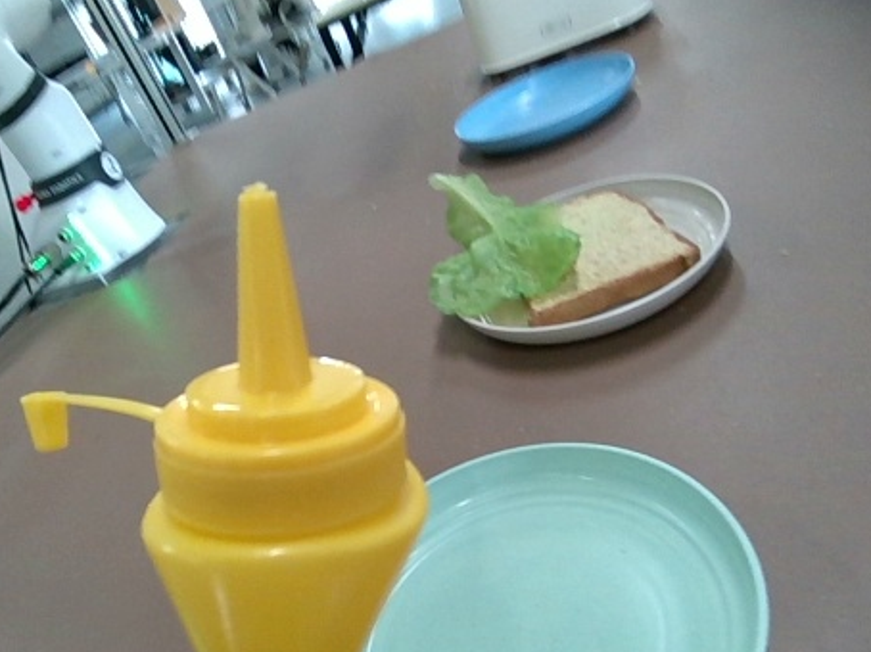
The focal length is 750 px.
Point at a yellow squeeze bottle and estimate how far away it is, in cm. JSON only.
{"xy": [279, 528], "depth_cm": 10.1}
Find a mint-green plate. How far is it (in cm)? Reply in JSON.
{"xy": [574, 624], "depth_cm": 32.0}
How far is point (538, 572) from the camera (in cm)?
34.8
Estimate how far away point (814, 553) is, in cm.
30.8
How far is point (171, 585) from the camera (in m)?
0.104
